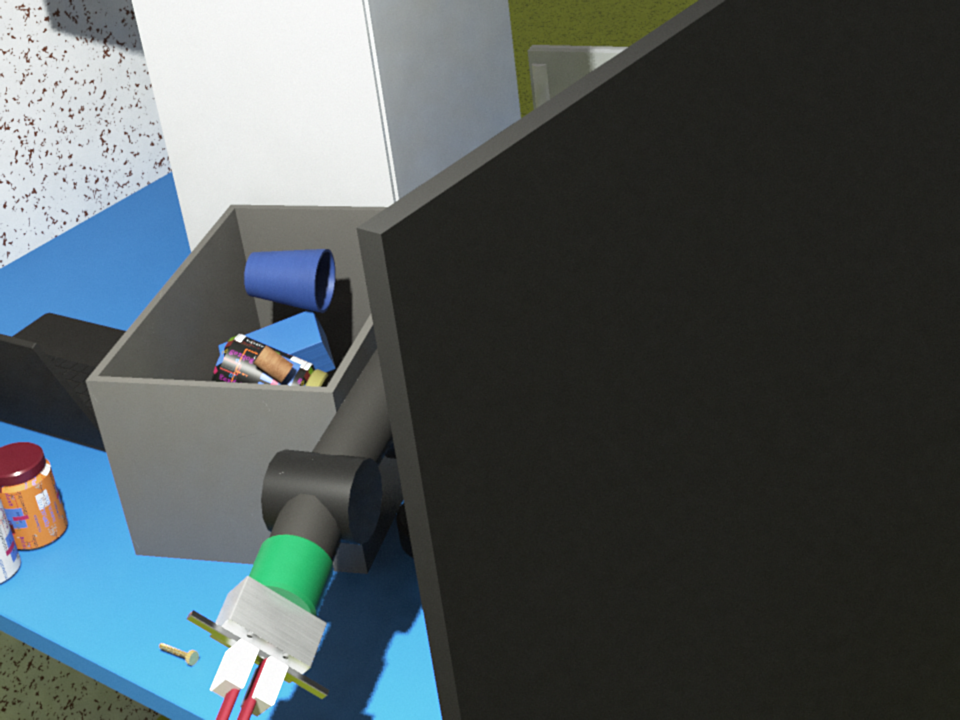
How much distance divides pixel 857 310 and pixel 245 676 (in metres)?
0.741

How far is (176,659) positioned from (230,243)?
0.534 meters

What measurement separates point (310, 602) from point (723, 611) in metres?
0.442

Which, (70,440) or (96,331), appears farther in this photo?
(96,331)

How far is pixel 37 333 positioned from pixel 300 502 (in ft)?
2.892

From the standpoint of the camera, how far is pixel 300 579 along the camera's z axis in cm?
132.1

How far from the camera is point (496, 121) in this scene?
7.035 ft

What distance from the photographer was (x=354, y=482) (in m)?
1.382

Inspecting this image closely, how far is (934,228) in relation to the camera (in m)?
1.767

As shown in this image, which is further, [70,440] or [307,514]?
[70,440]

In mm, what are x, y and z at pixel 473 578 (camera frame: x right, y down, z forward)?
(-5, 159, 1185)

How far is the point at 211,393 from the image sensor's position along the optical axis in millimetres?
1574

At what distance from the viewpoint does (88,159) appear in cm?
241.9

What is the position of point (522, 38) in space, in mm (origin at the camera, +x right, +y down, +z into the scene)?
(141, -1068, 5417)

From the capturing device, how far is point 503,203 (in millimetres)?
1101

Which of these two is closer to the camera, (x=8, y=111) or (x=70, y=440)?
(x=70, y=440)

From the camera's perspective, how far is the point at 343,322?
1.953 meters
